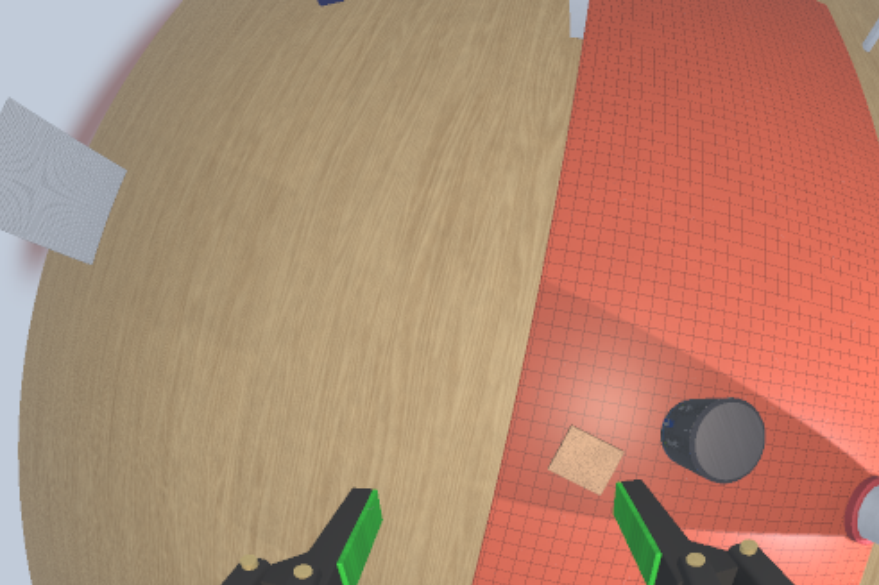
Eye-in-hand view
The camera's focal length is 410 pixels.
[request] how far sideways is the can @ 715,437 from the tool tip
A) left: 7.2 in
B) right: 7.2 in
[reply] B
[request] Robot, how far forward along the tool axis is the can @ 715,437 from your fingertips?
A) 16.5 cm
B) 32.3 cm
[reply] A
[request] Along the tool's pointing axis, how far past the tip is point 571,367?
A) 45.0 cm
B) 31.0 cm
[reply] B
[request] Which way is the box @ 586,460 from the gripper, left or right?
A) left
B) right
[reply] B
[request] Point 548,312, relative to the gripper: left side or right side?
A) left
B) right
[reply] B
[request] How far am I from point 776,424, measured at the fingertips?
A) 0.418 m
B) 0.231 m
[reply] A
